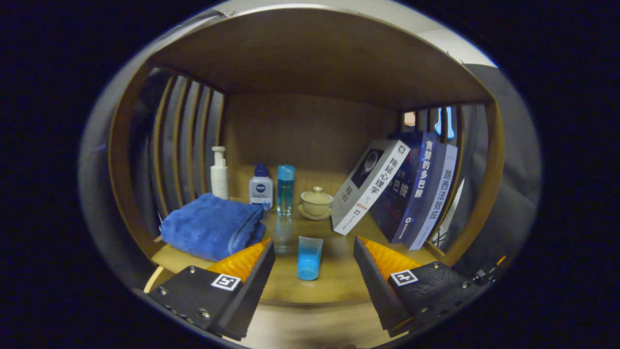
[request] Give me the range from the camera to the spot at <326, 276>.
[reply] The spot at <326, 276> sits about 7.9 in away.
[request] does the folded blue towel exceed 4 in in distance from the camera
(yes/no)
[reply] Yes.
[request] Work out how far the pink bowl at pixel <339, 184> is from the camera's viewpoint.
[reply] I don't see any pink bowl in this image.
[request] Which sits closer to the camera, the blue cap at pixel <261, 170> or the spot at <349, 73>, in this frame?
[reply] Closer: the spot at <349, 73>
[request] Looking at this photo, what's the depth of the wooden countertop at pixel <339, 281>?
[reply] Maybe 7.5 in.
